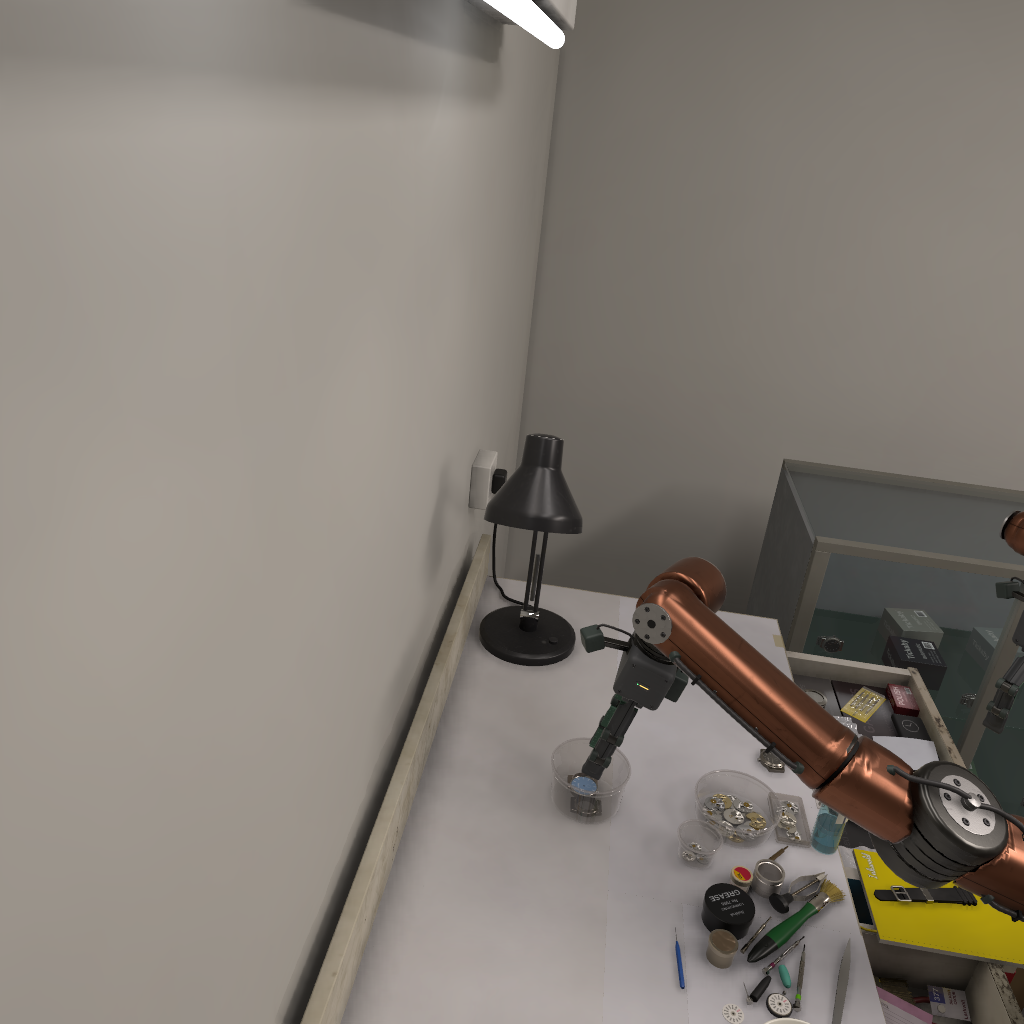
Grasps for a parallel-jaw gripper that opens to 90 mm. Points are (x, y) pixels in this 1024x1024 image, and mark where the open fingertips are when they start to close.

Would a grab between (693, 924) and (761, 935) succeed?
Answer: Yes

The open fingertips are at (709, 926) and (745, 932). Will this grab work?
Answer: No

